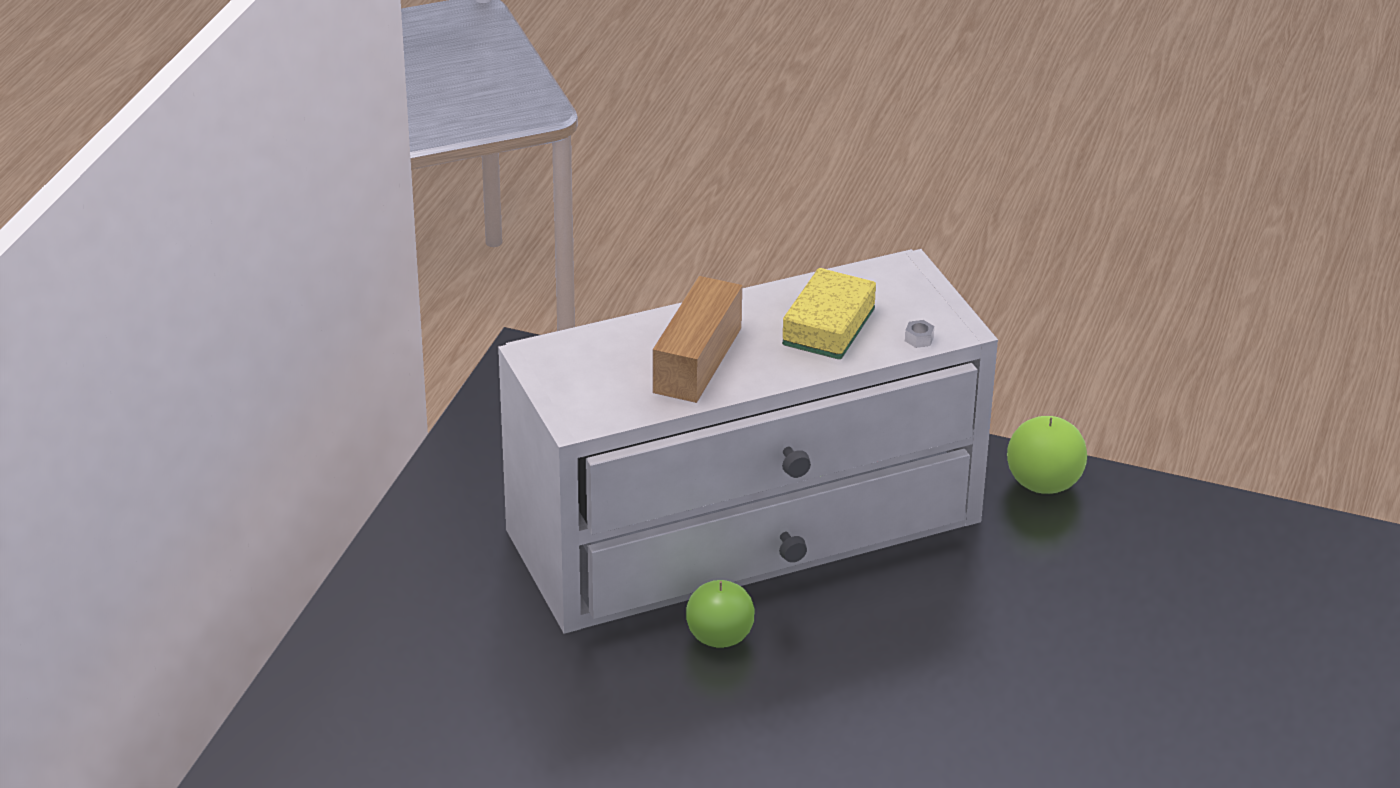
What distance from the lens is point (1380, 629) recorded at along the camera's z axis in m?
2.707

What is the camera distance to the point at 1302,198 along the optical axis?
474.6 cm

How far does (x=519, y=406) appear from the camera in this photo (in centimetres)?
265.2

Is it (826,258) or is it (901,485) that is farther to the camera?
(826,258)

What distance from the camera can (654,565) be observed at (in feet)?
8.758

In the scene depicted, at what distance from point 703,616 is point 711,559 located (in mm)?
74

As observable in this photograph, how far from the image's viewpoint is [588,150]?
15.903 feet

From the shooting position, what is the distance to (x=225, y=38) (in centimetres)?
253.6

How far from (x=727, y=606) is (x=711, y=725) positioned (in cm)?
11.9

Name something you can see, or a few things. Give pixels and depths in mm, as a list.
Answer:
- nut (919,333): 2677 mm

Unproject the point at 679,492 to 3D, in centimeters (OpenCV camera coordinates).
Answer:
(-1.9, 9.3, 262.7)

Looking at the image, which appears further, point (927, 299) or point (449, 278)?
point (449, 278)

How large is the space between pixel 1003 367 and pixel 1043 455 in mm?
1538

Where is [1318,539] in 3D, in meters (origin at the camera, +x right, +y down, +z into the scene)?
(0.629, 0.148, 2.815)

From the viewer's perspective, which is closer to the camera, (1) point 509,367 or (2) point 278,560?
(1) point 509,367

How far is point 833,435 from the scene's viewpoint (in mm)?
2664

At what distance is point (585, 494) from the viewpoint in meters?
2.611

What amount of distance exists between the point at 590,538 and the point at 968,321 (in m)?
0.431
